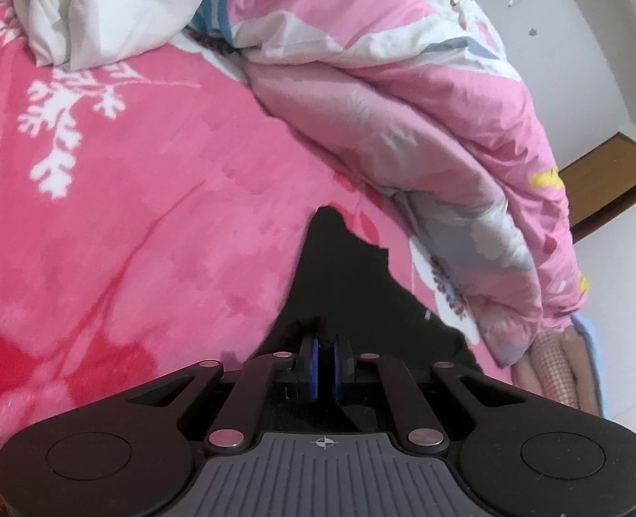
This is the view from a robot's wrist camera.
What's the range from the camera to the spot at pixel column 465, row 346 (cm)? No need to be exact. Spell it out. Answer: forty-six centimetres
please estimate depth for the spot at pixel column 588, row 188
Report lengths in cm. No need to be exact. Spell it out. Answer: one hundred eighty-two centimetres
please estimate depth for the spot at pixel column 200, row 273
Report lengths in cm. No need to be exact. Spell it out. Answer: nineteen centimetres
